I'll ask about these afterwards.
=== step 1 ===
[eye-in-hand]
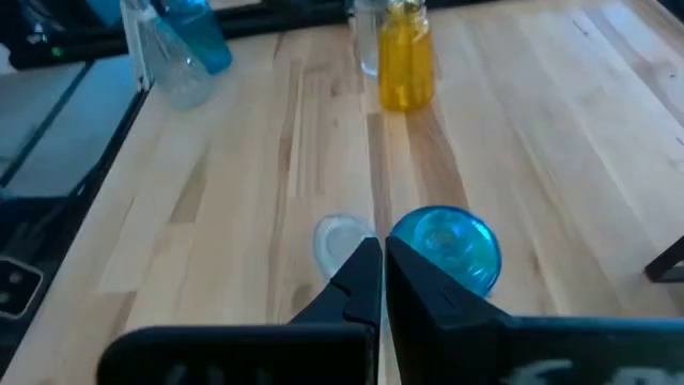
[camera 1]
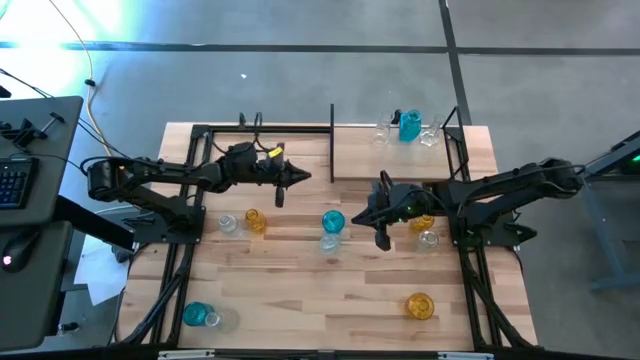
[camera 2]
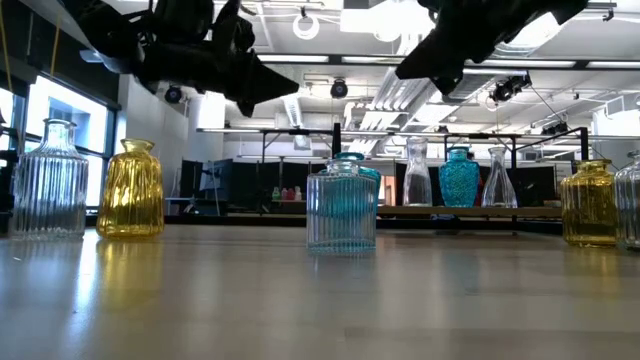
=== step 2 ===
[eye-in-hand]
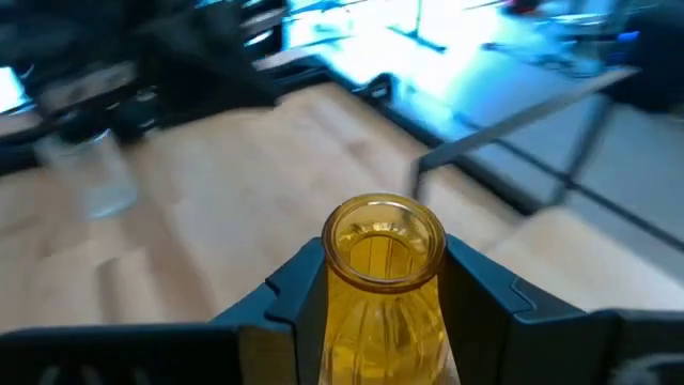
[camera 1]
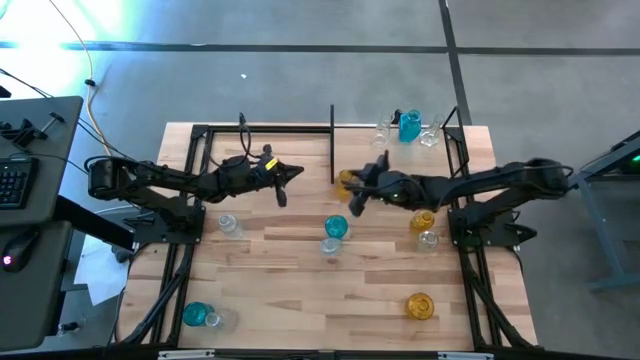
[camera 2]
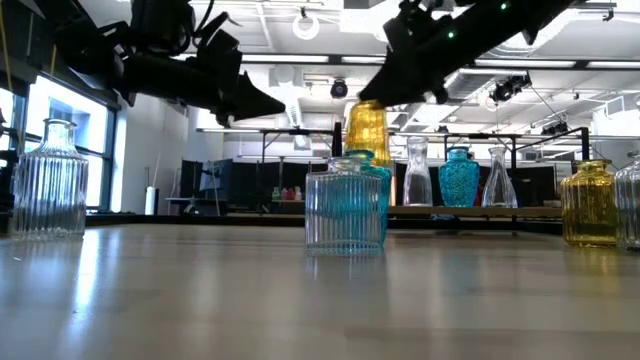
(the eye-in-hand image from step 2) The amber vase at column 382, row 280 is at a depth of 9.0 cm.
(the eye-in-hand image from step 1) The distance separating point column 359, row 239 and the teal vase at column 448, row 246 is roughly 5.9 cm.
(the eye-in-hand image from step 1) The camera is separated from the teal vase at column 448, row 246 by 20.5 cm.
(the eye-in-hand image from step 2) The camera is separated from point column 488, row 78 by 257.3 cm.
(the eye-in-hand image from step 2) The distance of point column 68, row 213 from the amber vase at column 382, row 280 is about 44.7 cm.
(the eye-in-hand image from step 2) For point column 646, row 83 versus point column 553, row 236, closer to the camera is point column 553, row 236.
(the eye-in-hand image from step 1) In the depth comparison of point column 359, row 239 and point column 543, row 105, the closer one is point column 359, row 239.
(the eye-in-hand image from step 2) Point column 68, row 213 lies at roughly 39.3 cm from the camera.
